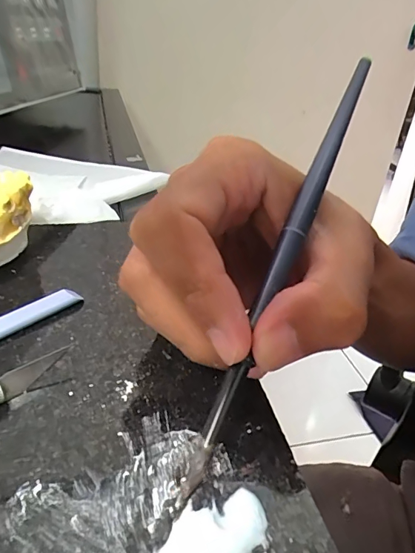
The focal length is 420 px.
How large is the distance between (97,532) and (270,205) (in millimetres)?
106

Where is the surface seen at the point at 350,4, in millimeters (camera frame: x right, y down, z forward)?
(283, -539, 842)

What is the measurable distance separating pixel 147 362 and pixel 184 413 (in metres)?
0.026

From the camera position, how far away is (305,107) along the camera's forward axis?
39.58 inches

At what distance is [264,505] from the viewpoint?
0.367 ft

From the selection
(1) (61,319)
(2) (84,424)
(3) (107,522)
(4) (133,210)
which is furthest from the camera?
(4) (133,210)

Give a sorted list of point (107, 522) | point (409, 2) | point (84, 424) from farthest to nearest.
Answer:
point (409, 2)
point (84, 424)
point (107, 522)

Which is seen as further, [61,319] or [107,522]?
[61,319]

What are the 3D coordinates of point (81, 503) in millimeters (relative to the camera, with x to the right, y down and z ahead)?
(-32, 58, 108)

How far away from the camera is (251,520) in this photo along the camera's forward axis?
0.108 m

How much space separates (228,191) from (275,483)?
3.37 inches

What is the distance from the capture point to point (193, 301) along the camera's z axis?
11.9 centimetres

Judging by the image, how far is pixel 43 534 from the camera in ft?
0.332

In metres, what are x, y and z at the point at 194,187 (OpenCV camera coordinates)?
(-0.004, -0.026, 0.123)

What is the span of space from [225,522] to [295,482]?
2.4cm

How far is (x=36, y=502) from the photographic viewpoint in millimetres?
107

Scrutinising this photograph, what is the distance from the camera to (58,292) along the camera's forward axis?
0.177m

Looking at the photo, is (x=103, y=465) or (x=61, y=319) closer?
(x=103, y=465)

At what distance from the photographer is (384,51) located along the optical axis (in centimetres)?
94.8

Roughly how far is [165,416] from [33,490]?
41 millimetres

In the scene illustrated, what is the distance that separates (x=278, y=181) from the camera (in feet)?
0.477

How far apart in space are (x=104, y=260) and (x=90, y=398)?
89 millimetres
